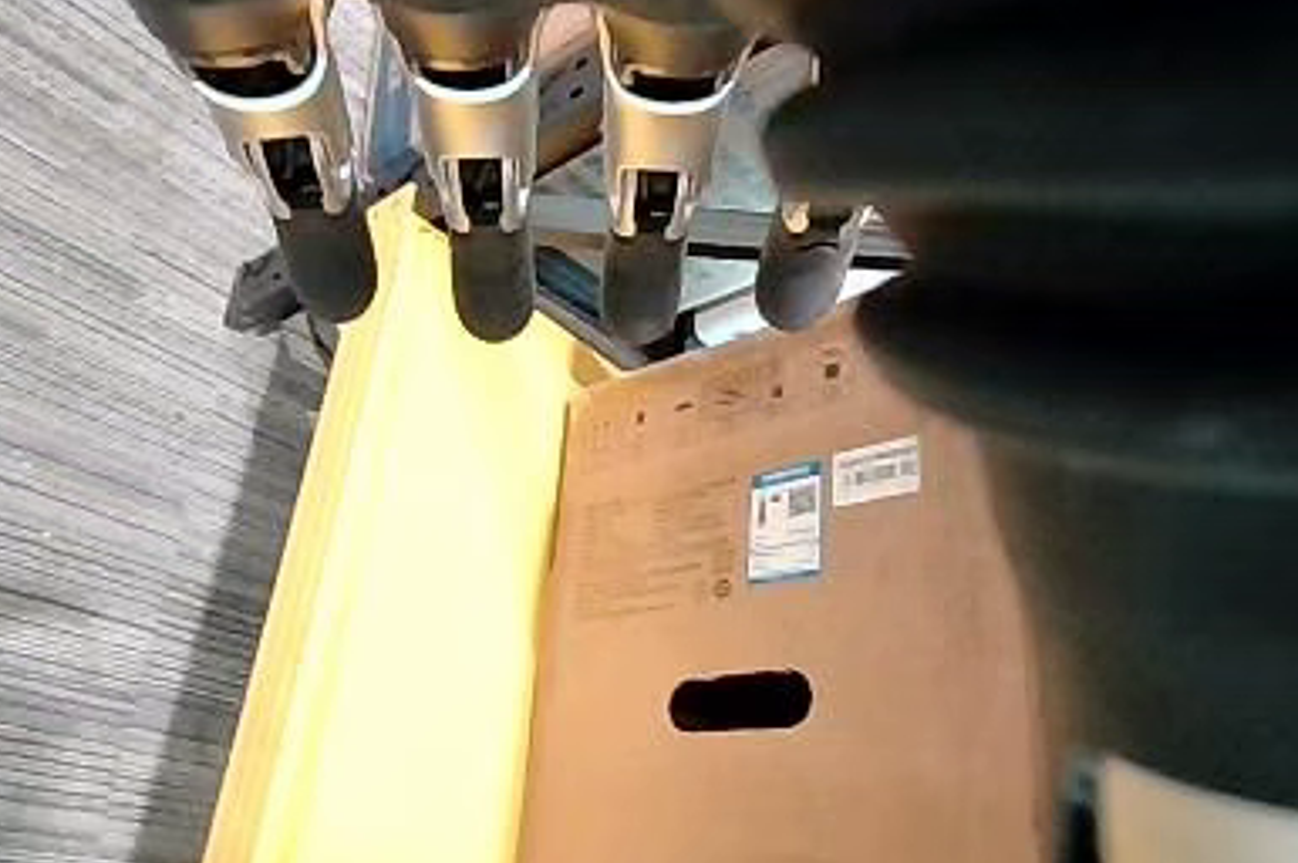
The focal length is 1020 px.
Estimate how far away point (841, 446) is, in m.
0.516
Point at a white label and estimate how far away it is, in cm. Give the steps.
Location: (871, 473)
Opposite edges: (833, 479), (919, 463)
Apparent span = sqrt((919 - 833)**2 + (479 - 463)**2) = 87 px
True span ~ 4.2 cm
Distance = focal length * true span / apparent span = 1020 * 4.2 / 87 = 49.2 cm
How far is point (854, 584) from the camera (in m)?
0.479
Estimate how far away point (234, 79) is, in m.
0.113
